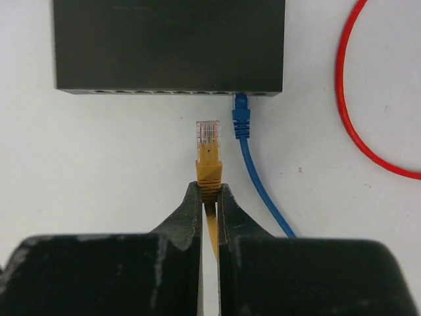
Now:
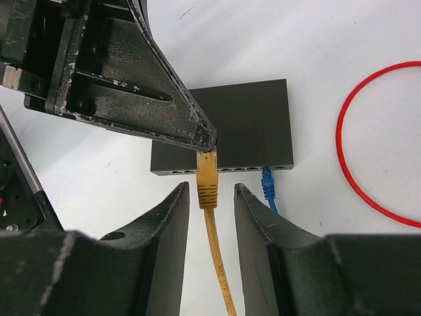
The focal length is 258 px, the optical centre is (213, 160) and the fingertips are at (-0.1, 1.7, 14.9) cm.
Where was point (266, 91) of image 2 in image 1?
out of view
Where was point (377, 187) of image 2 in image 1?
[372, 127]
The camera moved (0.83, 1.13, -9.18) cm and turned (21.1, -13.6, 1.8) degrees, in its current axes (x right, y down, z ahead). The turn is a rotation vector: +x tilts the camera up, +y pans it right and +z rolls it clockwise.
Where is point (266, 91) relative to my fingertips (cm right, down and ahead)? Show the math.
Match in image 1: out of view, so can't triangulate
Depth ≈ 29.0 cm
Right of the camera = (x - centre x) * depth / focal length = (266 - 213) * 29.0 / 258 = 6.0 cm
Down from the camera = (y - centre y) * depth / focal length = (91 - 160) * 29.0 / 258 = -7.8 cm
Offset = (right, down, depth) - fingertips = (6.0, -7.8, 29.0) - (-0.1, 1.7, 14.9) = (6.1, -9.5, 14.1) cm
Between the fingers? no
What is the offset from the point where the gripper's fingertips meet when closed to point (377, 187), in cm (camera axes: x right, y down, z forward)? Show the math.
Match in image 1: (372, 127)
Lens distortion: small
Without the rotation = (372, 127) rotated by (-21.1, 13.6, -1.8) degrees = (478, 220)
Shift in x = 478 - 377 = 101 px
Pixels from centre = 478 - 213 = 265 px
Depth = (focal length * move right - pixels from centre * move ahead) / shift = (258 * 0.83 - 265 * (-9.18)) / 101 = (214.14 - (-2432.7)) / 101 = 2646.84 / 101 = 26.2 cm
Right of the camera ≈ 16.9 cm
Down from the camera ≈ 2.9 cm
Offset = (right, down, depth) - fingertips = (16.9, 2.9, 26.2) - (-0.1, 1.7, 14.9) = (17.0, 1.2, 11.3) cm
Between the fingers? no
